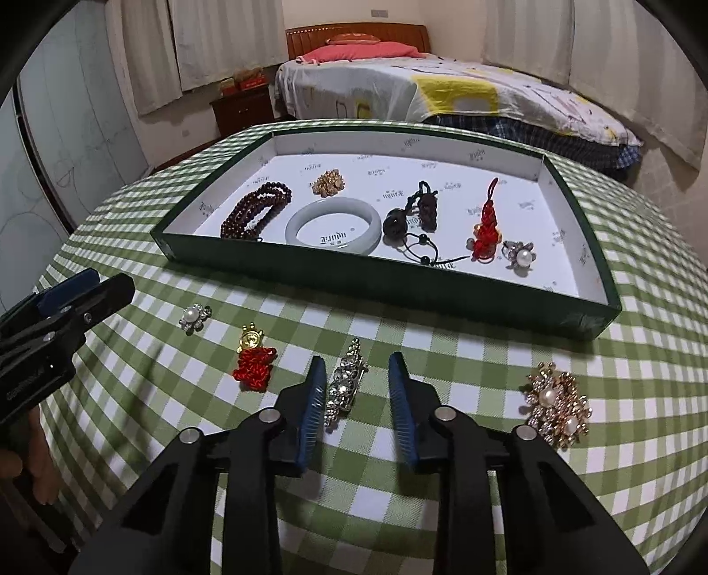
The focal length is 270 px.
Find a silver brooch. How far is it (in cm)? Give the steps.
Pixel: (348, 376)
Edge pixels: (332, 379), (357, 390)
Span in the image = sqrt((357 - 332)**2 + (390 - 379)**2) = 27 px
Real span ~ 1.3 cm
Distance = focal length * real span / span in the image = 270 * 1.3 / 27 = 13.0 cm
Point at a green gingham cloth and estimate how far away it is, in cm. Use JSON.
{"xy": [357, 514], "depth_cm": 8.7}
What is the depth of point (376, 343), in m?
0.140
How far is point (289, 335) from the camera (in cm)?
14.7
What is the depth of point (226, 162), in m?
0.240
